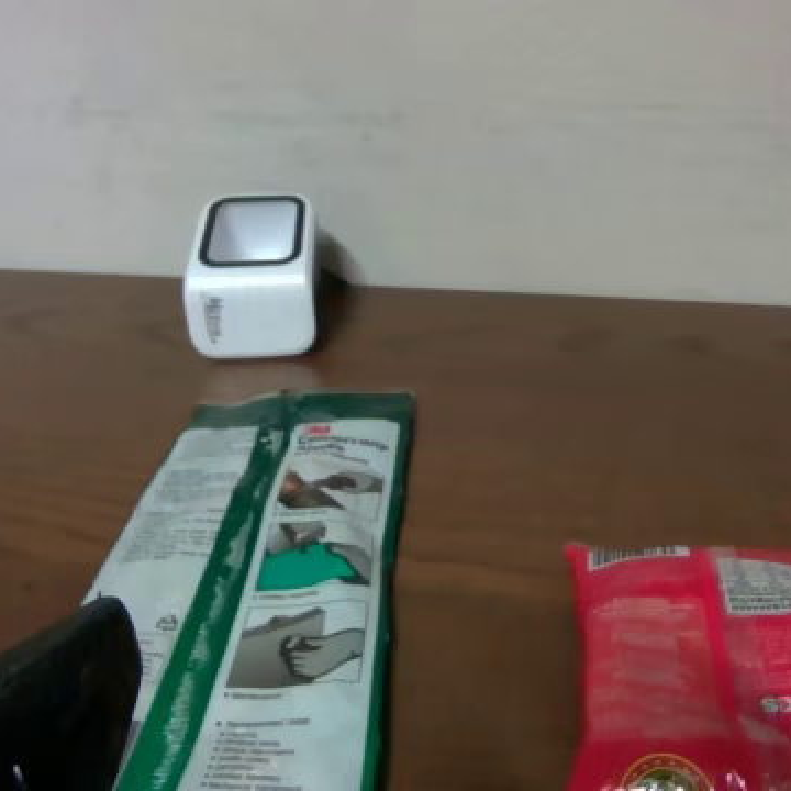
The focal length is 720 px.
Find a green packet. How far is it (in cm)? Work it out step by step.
Location: (251, 561)
Edges: (97, 575), (386, 604)
Span in pixels = sqrt((386 - 97)^2 + (604 - 575)^2) = 290 px
Real span ≈ 13.0 cm
Depth = focal length * real span / span in pixels = 720 * 13.0 / 290 = 32.3 cm
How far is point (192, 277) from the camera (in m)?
0.476
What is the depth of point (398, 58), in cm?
52.0
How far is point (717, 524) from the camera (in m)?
0.365
